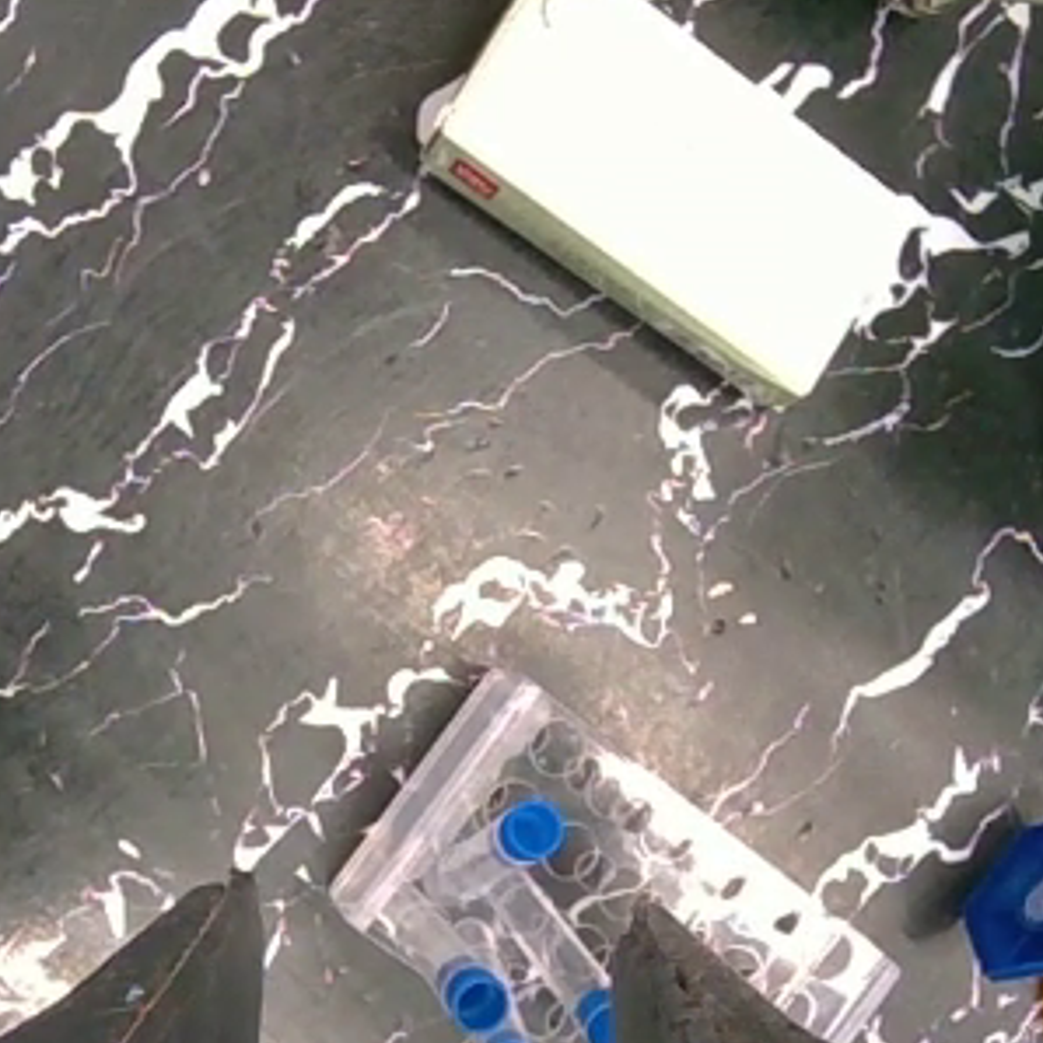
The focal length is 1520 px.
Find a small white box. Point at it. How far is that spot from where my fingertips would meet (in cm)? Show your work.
Where the fingertips would meet: at (425, 934), depth ≈ 14.9 cm
Small white box: at (645, 162), depth ≈ 36.3 cm
Forward = object depth - fingertip depth = 36.3 - 14.9 = 21.4 cm
Right of the fingertips ≈ 5.0 cm
Down from the fingertips ≈ -16.0 cm
Total distance = √(forward² + right² + down²) = √(21.4² + 5.0² + (-16.0)²) = 27.2 cm
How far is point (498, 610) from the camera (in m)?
0.406
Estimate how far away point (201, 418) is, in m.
0.384
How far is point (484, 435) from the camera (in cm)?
39.9
